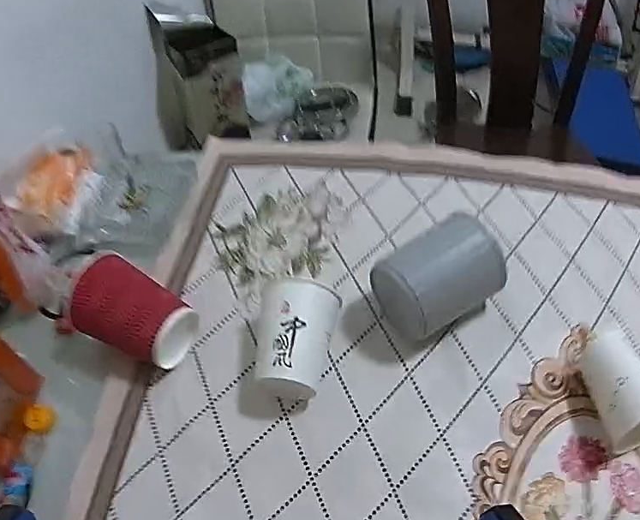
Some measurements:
Q1. From this vantage point, how far off is the plain white paper cup at <626, 389>?
A1. 14.4 in.

Q2. I need to know which is nearer the camera, the grey cup at <438, 276> or the spot at <268, 47>.
A2. The grey cup at <438, 276>.

Q3. For the dark wooden chair at <512, 30> and the spot at <361, 340>, how much farther from the camera is the first?
A3. 22.5 in.

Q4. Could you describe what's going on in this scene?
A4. Several cups sit or lie on a table with a patterned covering of dotted diagonal lines and printed flowers. Plastic bags and other clutter are on the left, and chairs and more household items can be seen behind the table.

Q5. Checking: how far is the red ribbed cup at <126, 309> from my camera right now?
A5. 17.4 in.

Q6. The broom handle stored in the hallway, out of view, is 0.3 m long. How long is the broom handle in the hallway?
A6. The broom handle is 0.3 m long.

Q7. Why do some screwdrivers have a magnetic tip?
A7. A magnetic tip holds steel screws in place so they don't fall off while you're driving them.

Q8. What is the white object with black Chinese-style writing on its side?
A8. A paper cup

